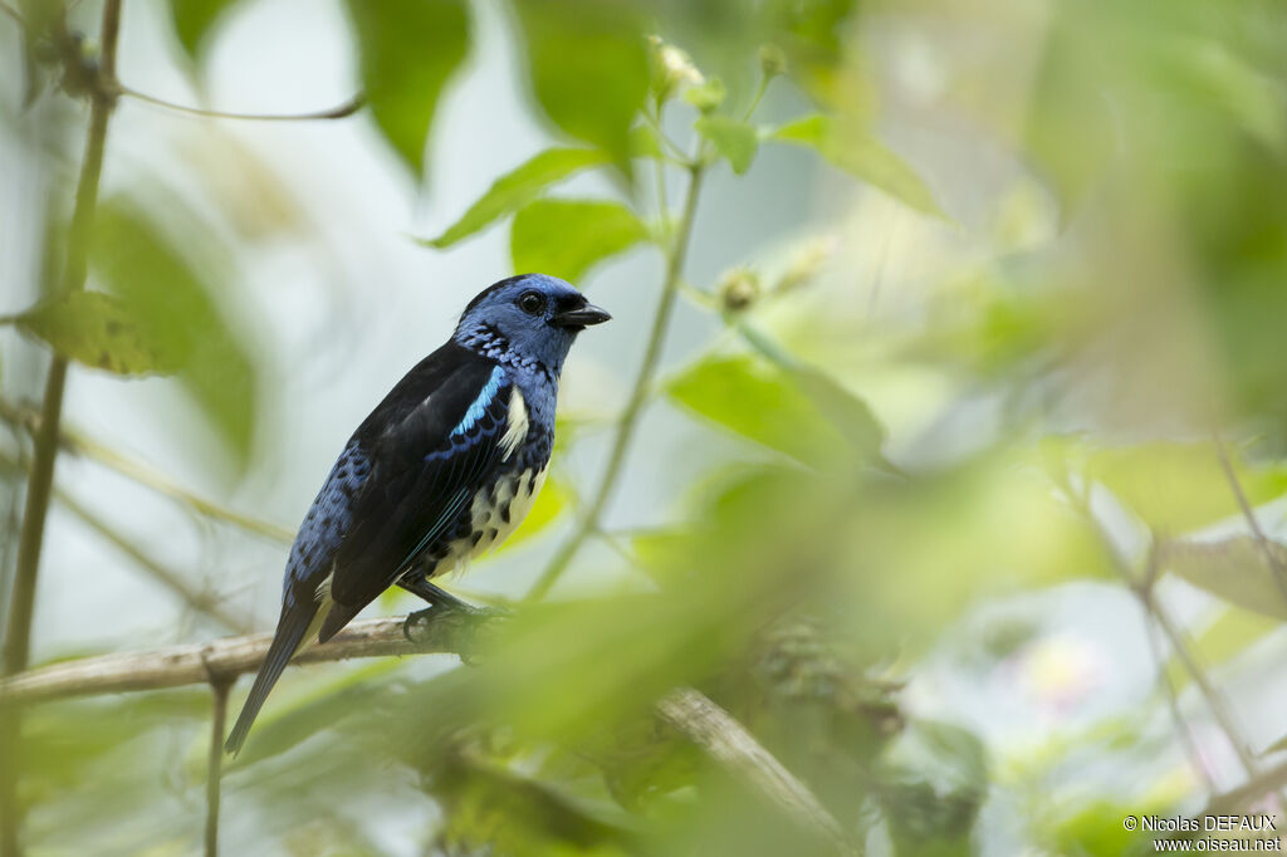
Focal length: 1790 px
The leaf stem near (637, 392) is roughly 0.3 cm across.
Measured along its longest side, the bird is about 13.2 cm.
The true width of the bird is 4.2 cm.
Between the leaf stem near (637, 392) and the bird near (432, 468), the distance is 4.9 cm.
